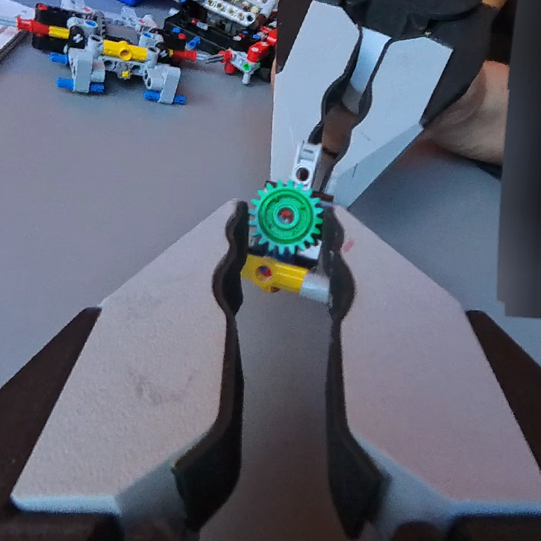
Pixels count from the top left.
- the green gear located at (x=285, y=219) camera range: 14.7cm.
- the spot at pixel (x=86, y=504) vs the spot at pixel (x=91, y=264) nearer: The spot at pixel (x=86, y=504).
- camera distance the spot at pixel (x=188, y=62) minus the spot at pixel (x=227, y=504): 18.4cm.
